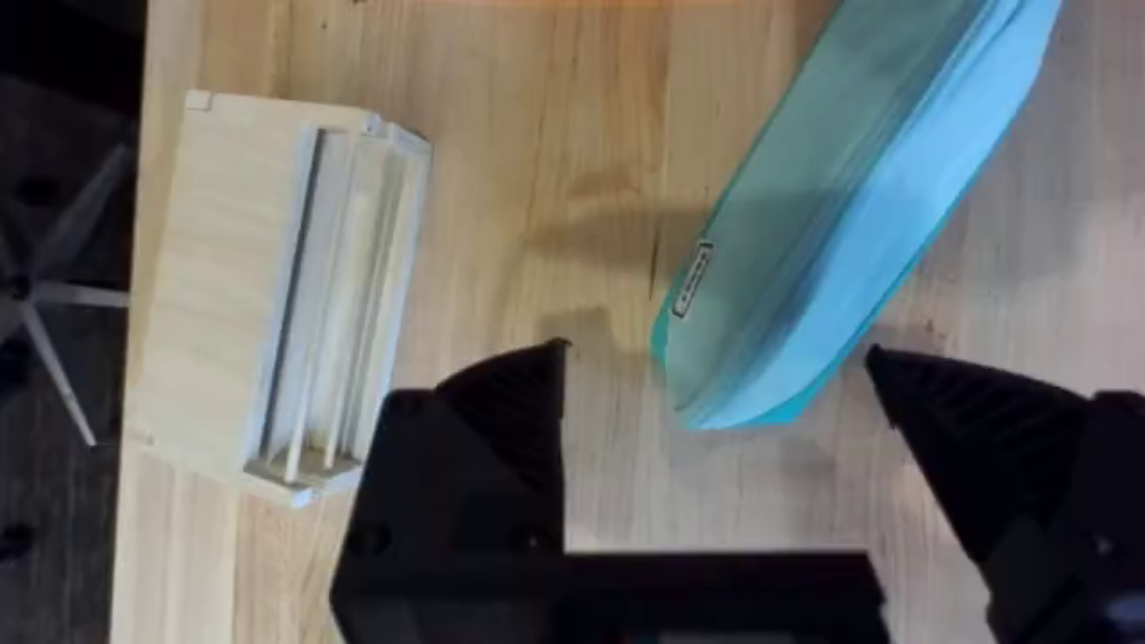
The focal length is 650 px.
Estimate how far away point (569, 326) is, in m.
0.332
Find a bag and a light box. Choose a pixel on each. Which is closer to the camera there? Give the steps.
Bag: at (841, 233), depth ~ 20.7 cm
Light box: at (278, 294), depth ~ 30.8 cm
Depths: 20.7 < 30.8
Answer: bag
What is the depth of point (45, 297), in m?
1.245
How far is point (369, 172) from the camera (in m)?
0.319
